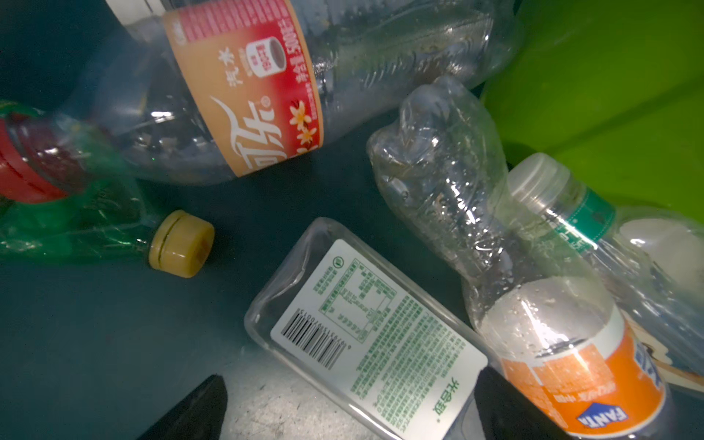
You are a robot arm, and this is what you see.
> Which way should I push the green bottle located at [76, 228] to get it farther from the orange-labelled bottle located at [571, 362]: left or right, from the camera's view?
Left.
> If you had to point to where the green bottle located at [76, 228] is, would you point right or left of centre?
Left.
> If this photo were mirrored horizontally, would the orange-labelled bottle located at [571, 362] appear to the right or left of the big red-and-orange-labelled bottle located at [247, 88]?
Left.
